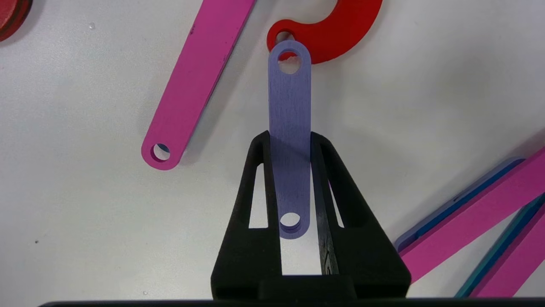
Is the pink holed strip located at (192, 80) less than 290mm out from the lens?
yes

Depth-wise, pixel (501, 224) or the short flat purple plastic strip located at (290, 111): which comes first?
the short flat purple plastic strip located at (290, 111)

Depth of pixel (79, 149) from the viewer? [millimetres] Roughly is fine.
about 146mm

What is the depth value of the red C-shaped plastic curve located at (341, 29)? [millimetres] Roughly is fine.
about 129mm

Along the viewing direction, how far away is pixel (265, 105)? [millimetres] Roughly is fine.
about 143mm

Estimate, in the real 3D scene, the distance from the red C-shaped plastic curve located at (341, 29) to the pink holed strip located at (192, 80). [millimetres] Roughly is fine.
about 74mm

